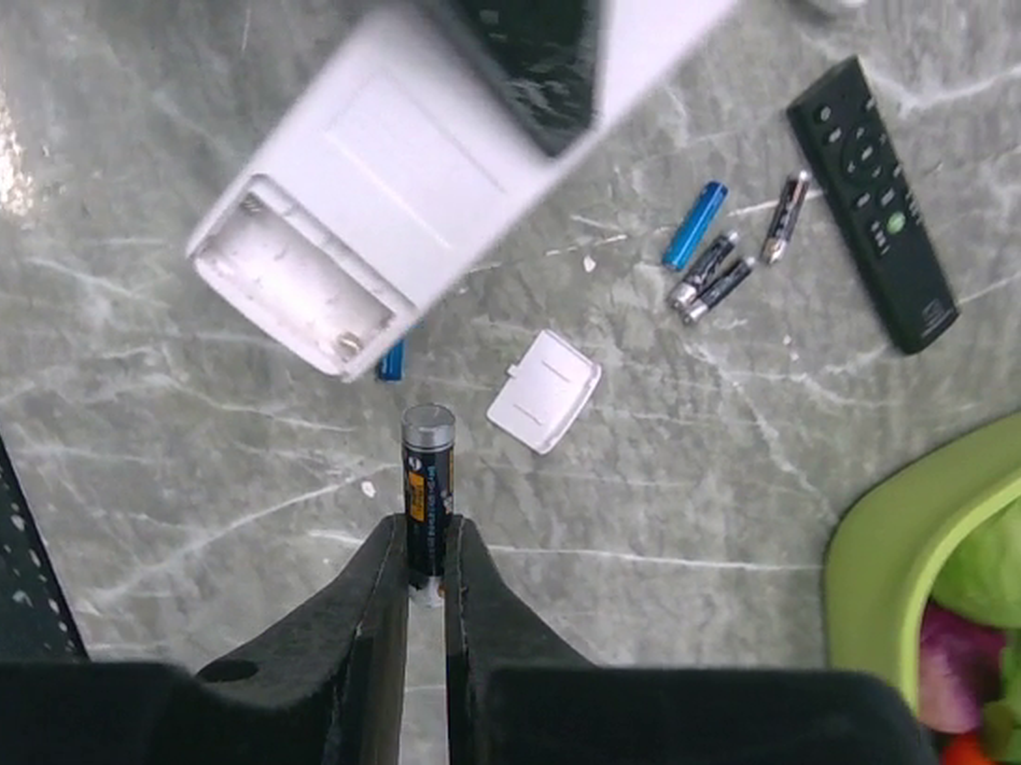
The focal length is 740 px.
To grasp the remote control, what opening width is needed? Around 4.0 centimeters across.
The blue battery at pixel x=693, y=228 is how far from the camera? It's about 33.6 centimeters away.
